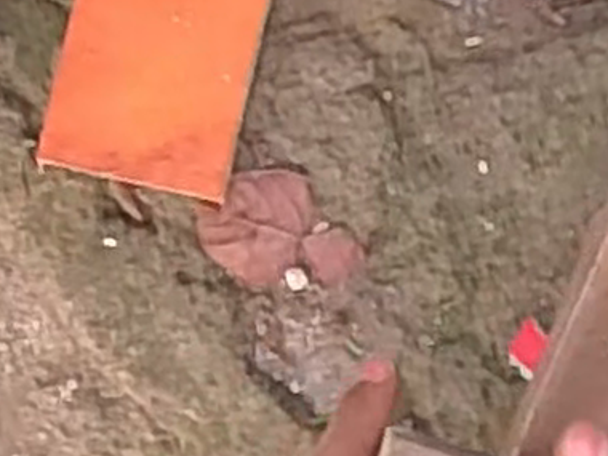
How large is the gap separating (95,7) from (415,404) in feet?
0.97

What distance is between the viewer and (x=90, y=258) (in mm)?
723

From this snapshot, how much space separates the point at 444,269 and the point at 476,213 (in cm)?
3.7

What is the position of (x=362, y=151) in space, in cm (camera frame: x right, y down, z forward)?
(3.4, -4.5, 71.9)

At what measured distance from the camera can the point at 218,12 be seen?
0.71 metres

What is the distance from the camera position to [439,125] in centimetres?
71.7

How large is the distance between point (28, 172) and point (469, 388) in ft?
0.95

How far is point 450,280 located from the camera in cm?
71.2

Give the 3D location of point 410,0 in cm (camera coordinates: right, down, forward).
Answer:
(6.3, -13.5, 72.7)

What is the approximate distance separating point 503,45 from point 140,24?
21.3cm

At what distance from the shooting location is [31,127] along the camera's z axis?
2.413 ft

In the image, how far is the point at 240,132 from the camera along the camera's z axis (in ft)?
2.37

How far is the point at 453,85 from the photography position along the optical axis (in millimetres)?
720

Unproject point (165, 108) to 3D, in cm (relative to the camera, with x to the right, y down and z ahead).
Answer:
(-8.2, -7.1, 71.5)

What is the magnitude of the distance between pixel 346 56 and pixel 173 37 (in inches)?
4.05

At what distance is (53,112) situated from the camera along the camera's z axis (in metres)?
0.72

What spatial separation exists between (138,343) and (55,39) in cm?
19.3

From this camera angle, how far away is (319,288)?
71.9 cm
